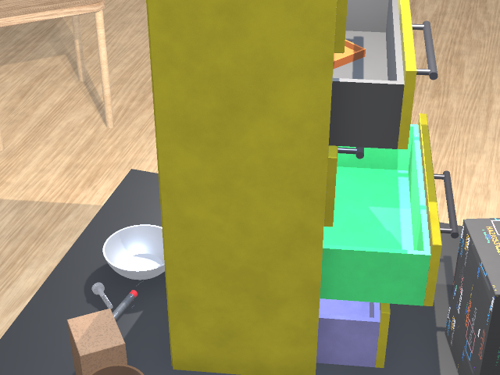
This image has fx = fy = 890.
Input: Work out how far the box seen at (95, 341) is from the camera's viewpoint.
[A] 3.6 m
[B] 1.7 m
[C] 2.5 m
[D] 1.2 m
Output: [D] 1.2 m
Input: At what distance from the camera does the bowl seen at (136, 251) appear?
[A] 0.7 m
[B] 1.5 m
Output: [B] 1.5 m
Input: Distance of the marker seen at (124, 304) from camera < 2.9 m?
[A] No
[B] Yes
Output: [B] Yes
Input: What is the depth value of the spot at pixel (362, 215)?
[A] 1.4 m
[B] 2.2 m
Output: [A] 1.4 m
